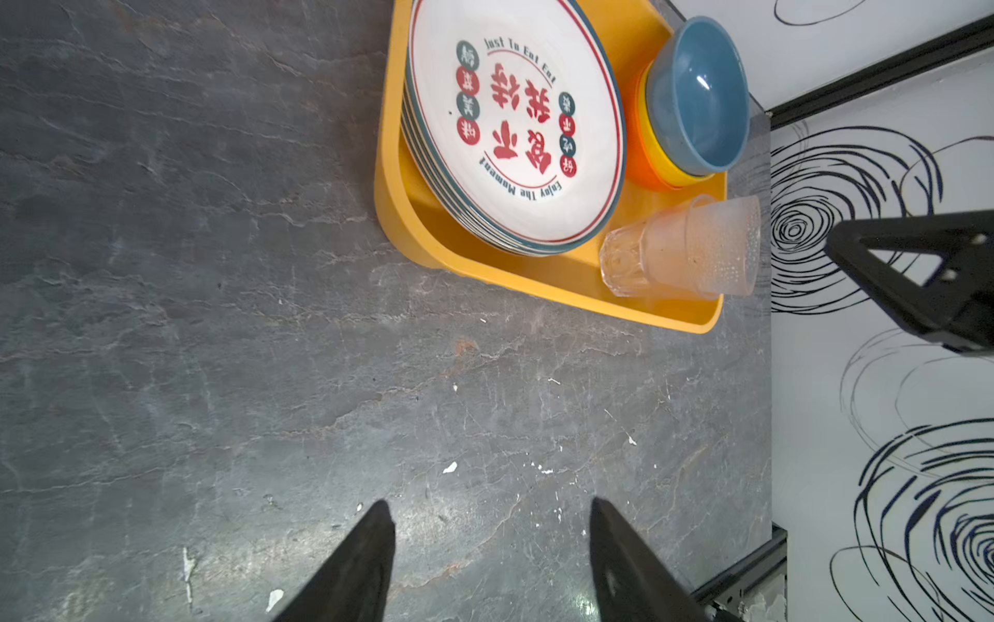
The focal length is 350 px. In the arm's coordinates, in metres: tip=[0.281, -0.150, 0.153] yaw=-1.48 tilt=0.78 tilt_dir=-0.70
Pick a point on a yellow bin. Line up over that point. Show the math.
Yellow bin: pixel (426, 234)
Going straight down, the gripper lands at: (351, 415)
Error right in the picture ≈ 0.015 m
Error up in the picture ≈ 0.092 m
Picture right, in the arm's axes = (cos(yaw), sin(yaw)) = (cos(-1.48), sin(-1.48)) = (0.091, -0.996)
Picture up, in the arm's axes = (-sin(yaw), cos(yaw)) = (0.996, 0.091)
Move = error right × picture right + error up × picture up = 0.015 × (0.091, -0.996) + 0.092 × (0.996, 0.091) = (0.093, -0.007) m
Goal = tip + move = (0.281, -0.150) + (0.093, -0.007) = (0.374, -0.157) m
Distance to move = √(0.093² + (-0.007)²) = 0.093 m
Lined up already (within 0.02 m)? 0.093 ≥ 0.02, so no
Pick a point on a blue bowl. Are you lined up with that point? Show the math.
Blue bowl: pixel (695, 89)
Going straight down, the gripper lands at: (351, 415)
Error right in the picture ≈ 0.283 m
Error up in the picture ≈ 0.262 m
Picture right, in the arm's axes = (cos(yaw), sin(yaw)) = (cos(-1.48), sin(-1.48)) = (0.091, -0.996)
Picture up, in the arm's axes = (-sin(yaw), cos(yaw)) = (0.996, 0.091)
Move = error right × picture right + error up × picture up = 0.283 × (0.091, -0.996) + 0.262 × (0.996, 0.091) = (0.287, -0.258) m
Goal = tip + move = (0.281, -0.150) + (0.287, -0.258) = (0.568, -0.408) m
Distance to move = √(0.287² + (-0.258)²) = 0.386 m
Lined up (within 0.02 m)? 0.386 ≥ 0.02, so no
